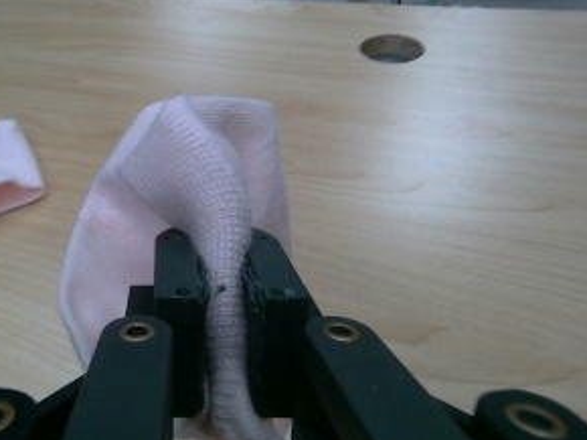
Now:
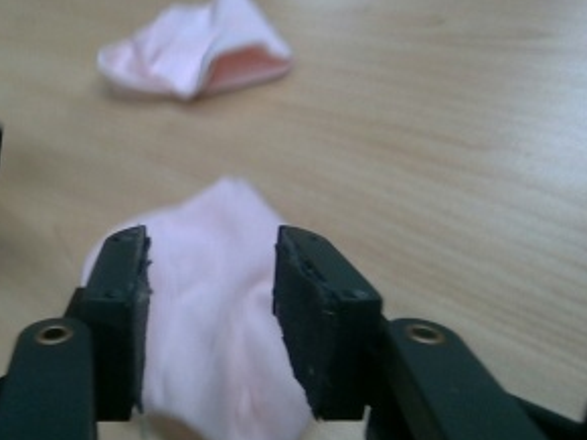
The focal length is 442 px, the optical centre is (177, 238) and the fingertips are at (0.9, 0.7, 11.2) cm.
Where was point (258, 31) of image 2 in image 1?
[17, 163]
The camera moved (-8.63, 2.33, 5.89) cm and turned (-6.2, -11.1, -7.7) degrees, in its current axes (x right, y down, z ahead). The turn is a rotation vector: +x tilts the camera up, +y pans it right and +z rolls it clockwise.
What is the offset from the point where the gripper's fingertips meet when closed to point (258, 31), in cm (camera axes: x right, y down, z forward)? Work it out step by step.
Same point in image 1: (17, 163)
Lens distortion: small
Without the rotation = (17, 163) rotated by (6.2, 11.1, 7.7) degrees = (120, 103)
Shift in x = 120 - 258 = -138 px
Pixels from centre = 120 - 177 = -57 px
Depth = (focal length × move right - pixels from centre × move ahead) / shift = (442 × (-8.63) - (-57) × 5.89) / (-138) = (-3814.46 - (-335.73)) / (-138) = -3478.73 / (-138) = 25.2 cm
Right of the camera = (x - centre x) × depth / focal length = (258 - 177) × 25.2 / 442 = 4.6 cm
Down from the camera = (y - centre y) × depth / focal length = (31 - 238) × 25.2 / 442 = -11.8 cm
Offset = (right, down, depth) - fingertips = (4.6, -11.8, 25.2) - (0.9, 0.7, 11.2) = (3.7, -12.5, 14.0) cm
Would closing now pinch that exact spot? no
